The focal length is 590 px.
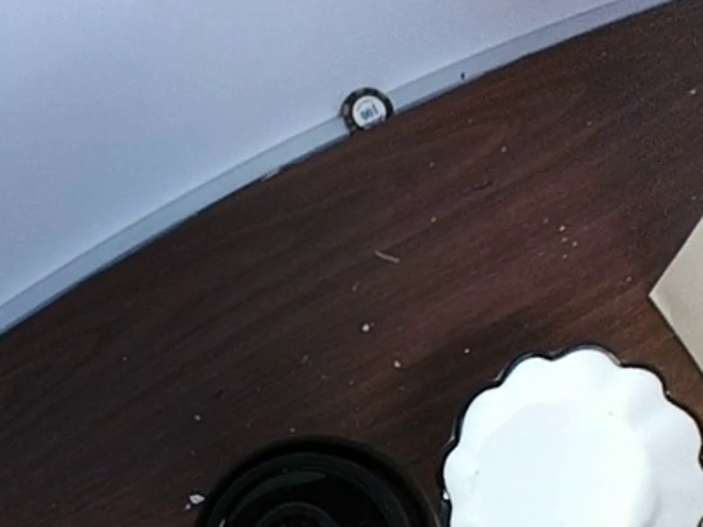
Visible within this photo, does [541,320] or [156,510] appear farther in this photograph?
[541,320]

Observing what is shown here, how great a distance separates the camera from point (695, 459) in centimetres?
24.7

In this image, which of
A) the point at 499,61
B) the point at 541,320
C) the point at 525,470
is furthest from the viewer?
the point at 499,61

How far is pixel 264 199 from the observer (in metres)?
0.40

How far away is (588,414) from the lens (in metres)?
0.29

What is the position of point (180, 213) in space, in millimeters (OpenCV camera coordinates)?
(-121, -37, 406)

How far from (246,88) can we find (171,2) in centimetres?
8.9

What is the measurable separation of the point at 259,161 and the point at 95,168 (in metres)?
0.12

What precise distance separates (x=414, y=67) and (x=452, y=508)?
0.34m

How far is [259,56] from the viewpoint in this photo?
372mm

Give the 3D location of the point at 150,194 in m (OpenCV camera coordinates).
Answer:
(-0.144, -0.052, 0.408)

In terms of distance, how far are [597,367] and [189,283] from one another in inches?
9.86

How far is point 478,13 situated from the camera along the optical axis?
44.1 centimetres

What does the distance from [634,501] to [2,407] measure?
39.2 centimetres

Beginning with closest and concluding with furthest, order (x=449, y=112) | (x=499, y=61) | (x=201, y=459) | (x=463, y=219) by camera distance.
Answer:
(x=201, y=459) → (x=463, y=219) → (x=449, y=112) → (x=499, y=61)

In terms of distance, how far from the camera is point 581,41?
460 millimetres

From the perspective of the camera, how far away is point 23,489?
306 mm

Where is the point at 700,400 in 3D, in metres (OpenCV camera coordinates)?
(0.208, 0.074, 0.300)

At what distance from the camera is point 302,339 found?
0.34m

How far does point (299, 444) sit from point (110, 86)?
0.25m

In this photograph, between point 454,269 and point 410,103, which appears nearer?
point 454,269

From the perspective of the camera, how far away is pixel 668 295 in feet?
1.03

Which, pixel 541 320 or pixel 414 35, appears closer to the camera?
pixel 541 320
